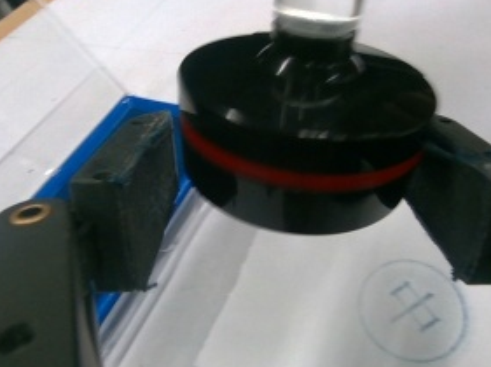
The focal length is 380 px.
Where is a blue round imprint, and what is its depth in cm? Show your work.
Pixel: (409, 303)
Opposite edges: (359, 311), (465, 311)
Size in the image = 465 − 359 = 106 px
True size ≈ 3.9 cm
Depth = focal length × true size / size in the image = 380 × 3.9 / 106 = 14.0 cm
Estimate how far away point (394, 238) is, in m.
0.17
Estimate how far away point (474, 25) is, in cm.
24.7
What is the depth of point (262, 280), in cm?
16.5
